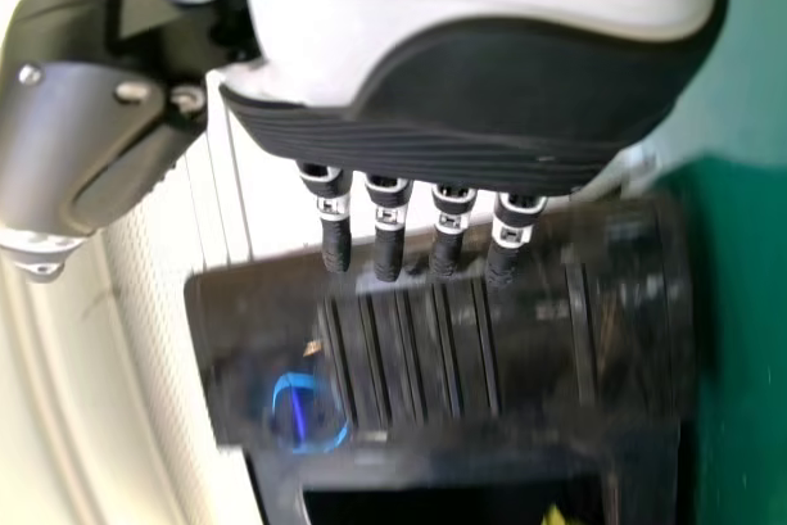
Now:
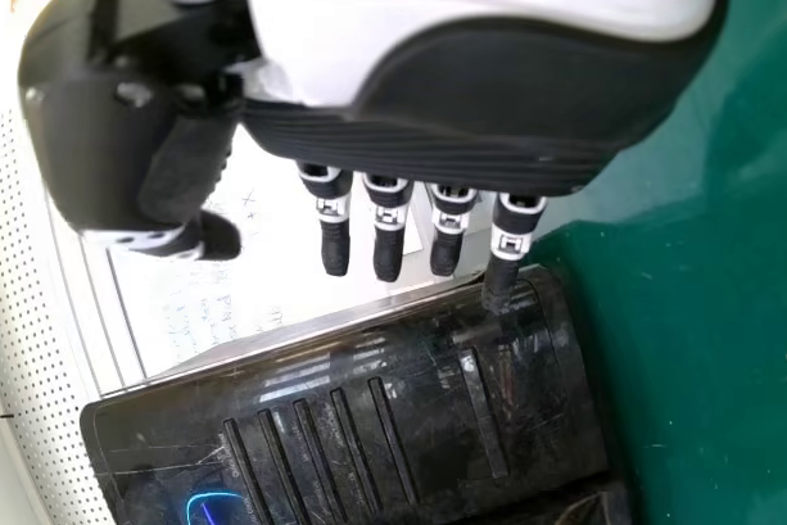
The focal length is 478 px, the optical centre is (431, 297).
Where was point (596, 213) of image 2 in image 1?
[723, 146]
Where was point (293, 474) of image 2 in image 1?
[383, 364]
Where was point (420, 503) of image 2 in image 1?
[501, 413]
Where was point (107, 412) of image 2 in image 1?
[212, 284]
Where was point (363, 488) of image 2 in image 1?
[449, 388]
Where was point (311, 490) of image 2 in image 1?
[397, 382]
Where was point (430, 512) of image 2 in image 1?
[510, 425]
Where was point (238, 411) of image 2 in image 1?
[339, 295]
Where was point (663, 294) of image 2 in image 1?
[786, 235]
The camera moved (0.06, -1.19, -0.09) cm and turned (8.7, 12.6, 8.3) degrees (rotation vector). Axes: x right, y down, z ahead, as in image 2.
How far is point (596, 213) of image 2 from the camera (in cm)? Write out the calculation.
Same point in image 1: (723, 146)
Lens distortion: too large to triangulate
Depth ≈ 19.6 cm
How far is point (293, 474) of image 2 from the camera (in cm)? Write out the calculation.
Same point in image 1: (383, 364)
Lens distortion: too large to triangulate
Depth ≈ 22.6 cm
